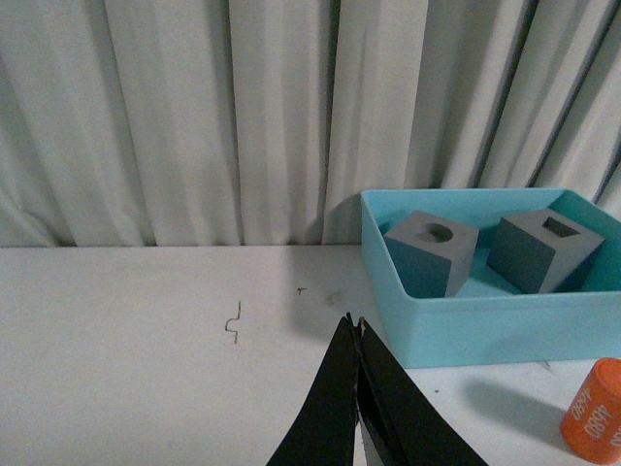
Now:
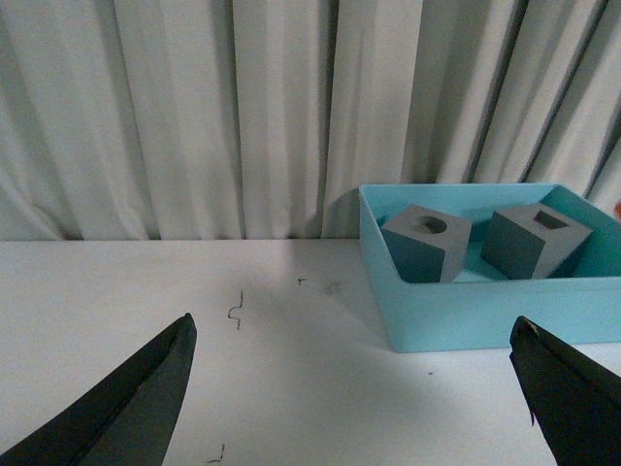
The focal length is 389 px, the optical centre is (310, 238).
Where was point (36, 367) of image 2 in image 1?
[22, 384]
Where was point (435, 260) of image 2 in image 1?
[441, 271]
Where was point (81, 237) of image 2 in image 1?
[74, 243]
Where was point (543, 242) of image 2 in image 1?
[553, 250]
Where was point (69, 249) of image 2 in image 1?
[61, 257]
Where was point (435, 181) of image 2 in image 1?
[440, 186]
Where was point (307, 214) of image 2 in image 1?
[307, 219]
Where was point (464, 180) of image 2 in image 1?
[470, 185]
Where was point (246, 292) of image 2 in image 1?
[244, 302]
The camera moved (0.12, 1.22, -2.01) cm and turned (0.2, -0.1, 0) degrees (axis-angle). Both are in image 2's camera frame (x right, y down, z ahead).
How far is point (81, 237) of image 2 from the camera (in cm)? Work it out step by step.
In image 1: (74, 243)
Lens distortion: small
Corrected for the turn = (74, 243) rotated by (-0.2, 0.1, 0) degrees = (75, 244)
Disparity in y = 244 - 237 = 7 px, too small to triangulate
Depth ~ 62.5 cm
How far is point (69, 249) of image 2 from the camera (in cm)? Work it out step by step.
In image 1: (61, 257)
Lens distortion: small
Corrected for the turn = (61, 257) rotated by (-0.2, 0.1, 0) degrees = (62, 258)
Disparity in y = 258 - 249 = 9 px, too small to triangulate
Depth ~ 60.1 cm
